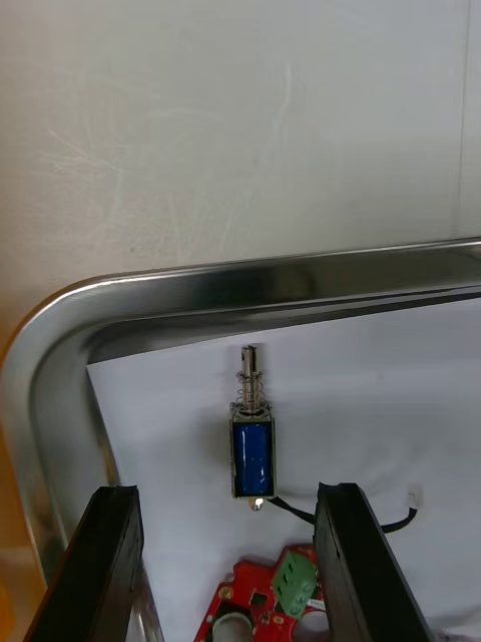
Kindly provide the distance between the metal tray at x=60, y=330 and point x=188, y=21.
Estimated: 3.8 inches.
Kindly provide the distance between point x=161, y=180 and point x=361, y=211.
Estimated: 2.6 inches.
Kindly provide the distance between point x=35, y=328 and point x=25, y=275.
Estimated: 1.4 inches.
Kindly provide the distance between point x=46, y=42 and point x=21, y=439.
Estimated: 4.6 inches.
Give me the depth of point x=161, y=180.
Point x=161, y=180 sits about 4.9 inches away.
For the metal tray at x=60, y=330 and point x=25, y=275, whose distance to the camera is larger?
It's point x=25, y=275.
